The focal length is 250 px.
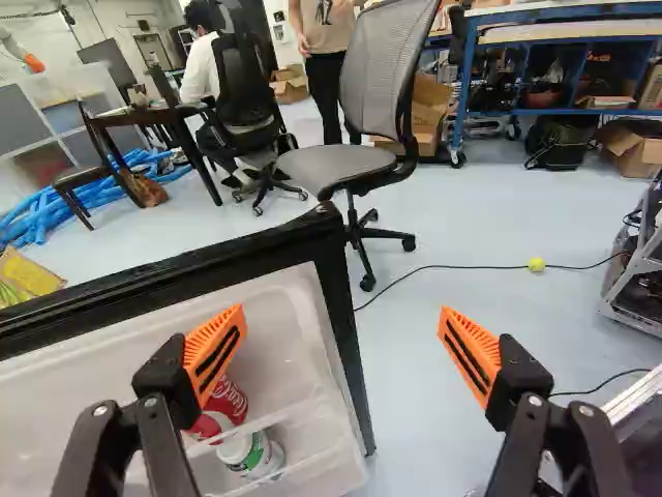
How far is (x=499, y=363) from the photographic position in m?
0.121

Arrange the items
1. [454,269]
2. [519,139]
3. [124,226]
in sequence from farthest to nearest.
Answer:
[519,139] → [124,226] → [454,269]

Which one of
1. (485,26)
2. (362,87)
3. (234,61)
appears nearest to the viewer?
(362,87)

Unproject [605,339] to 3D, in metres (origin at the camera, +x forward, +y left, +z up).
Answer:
(0.860, -0.948, -0.289)

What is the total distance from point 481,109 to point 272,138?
5.138ft

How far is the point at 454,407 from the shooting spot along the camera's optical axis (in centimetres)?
77.4

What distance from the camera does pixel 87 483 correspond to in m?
0.075

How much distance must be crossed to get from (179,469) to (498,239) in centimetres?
154.7

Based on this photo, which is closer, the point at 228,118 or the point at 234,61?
the point at 234,61

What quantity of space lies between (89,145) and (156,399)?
3898 mm

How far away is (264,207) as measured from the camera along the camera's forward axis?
1.974m

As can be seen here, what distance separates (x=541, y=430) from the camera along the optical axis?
9.2 centimetres

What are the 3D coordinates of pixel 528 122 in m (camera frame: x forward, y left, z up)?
(2.413, -1.853, 1.348)

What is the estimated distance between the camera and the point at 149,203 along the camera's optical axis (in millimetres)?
2261

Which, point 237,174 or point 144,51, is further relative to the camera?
point 144,51

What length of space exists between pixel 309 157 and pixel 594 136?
231.4 centimetres

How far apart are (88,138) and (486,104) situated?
3.915 meters

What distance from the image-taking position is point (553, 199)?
1537 millimetres

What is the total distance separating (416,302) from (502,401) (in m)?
1.023

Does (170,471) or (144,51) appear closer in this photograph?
(170,471)

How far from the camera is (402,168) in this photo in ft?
3.271

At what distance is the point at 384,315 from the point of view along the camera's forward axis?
3.499ft

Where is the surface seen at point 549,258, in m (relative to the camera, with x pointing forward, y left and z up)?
(1.182, -1.007, 0.001)
